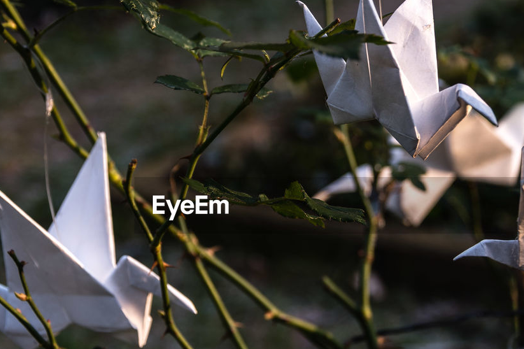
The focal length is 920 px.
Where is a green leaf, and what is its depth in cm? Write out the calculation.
Location: (284, 203)
Edge pixels: (186, 183), (364, 218)
Span in the image = sqrt((364 - 186)**2 + (218 - 183)**2) = 181 px
True span ~ 6.2 cm
Distance = focal length * true span / span in the image = 920 * 6.2 / 181 = 31.5 cm
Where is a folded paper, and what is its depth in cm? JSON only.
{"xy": [65, 265], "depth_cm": 36.5}
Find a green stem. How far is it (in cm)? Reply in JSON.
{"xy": [177, 332], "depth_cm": 39.0}
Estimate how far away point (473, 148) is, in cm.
49.9
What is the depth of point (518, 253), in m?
0.316
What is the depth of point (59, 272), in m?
0.369
